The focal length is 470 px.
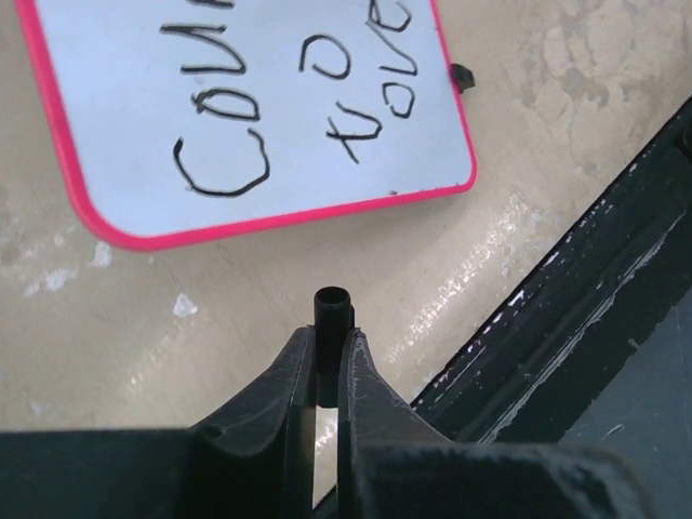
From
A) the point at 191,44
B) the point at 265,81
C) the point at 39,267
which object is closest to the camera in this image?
the point at 191,44

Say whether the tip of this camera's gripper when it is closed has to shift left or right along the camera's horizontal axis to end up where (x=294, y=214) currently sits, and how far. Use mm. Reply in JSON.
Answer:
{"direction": "left", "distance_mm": 21}

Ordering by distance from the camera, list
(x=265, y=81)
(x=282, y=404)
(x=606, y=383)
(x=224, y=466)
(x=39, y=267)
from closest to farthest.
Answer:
1. (x=224, y=466)
2. (x=282, y=404)
3. (x=265, y=81)
4. (x=39, y=267)
5. (x=606, y=383)

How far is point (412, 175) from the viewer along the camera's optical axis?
11.95 inches

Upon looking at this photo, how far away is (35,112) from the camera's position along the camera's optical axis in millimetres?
338

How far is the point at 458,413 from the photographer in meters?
0.370

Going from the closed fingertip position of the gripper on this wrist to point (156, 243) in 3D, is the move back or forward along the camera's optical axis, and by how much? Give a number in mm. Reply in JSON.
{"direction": "forward", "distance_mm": 40}

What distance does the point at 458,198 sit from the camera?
0.380 m

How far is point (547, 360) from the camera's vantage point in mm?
381

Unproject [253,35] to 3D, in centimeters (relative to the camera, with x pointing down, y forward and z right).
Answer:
(-11.4, 23.8, -4.7)

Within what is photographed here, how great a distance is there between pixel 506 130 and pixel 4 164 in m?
0.385

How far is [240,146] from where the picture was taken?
22.2cm

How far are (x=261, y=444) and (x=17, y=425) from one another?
356mm

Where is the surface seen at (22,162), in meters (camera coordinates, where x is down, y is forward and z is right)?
(-0.069, 0.336, -0.232)

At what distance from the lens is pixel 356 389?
3.78 inches

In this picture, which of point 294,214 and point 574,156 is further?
point 574,156

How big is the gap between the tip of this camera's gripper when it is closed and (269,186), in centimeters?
10.7

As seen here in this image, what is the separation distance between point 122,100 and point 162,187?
3.8cm

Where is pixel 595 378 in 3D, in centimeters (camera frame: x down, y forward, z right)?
(10.1, 38.3, 21.0)

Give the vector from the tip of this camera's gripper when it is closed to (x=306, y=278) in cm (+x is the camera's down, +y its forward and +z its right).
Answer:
(-1.1, 21.3, -2.6)

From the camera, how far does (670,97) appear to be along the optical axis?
0.411 m

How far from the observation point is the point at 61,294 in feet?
1.103

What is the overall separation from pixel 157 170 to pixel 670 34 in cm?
46.5

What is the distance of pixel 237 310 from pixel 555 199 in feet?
0.915

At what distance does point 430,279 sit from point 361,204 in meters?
0.132

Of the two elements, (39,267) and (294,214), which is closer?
(294,214)

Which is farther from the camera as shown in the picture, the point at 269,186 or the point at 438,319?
the point at 438,319
